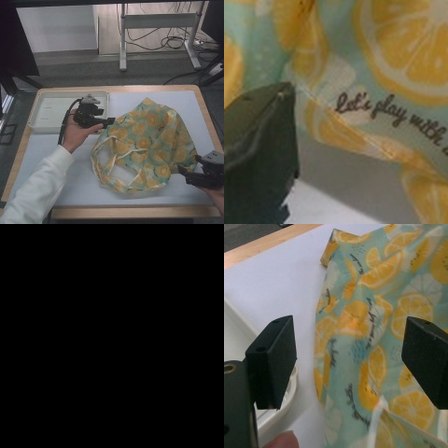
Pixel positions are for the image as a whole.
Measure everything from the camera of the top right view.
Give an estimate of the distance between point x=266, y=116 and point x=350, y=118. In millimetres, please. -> Point x=350, y=118 lies at a distance from point x=266, y=116 of about 51 millimetres.
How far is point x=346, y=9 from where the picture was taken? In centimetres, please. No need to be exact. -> Point x=346, y=9 is at a depth of 13 centimetres.
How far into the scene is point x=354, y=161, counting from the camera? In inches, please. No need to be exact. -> The depth of point x=354, y=161 is 7 inches.
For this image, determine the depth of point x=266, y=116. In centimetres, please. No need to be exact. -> In this image, the depth of point x=266, y=116 is roughly 8 centimetres.
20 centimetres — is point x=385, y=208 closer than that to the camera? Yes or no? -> yes
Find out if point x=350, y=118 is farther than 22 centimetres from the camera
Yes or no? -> no
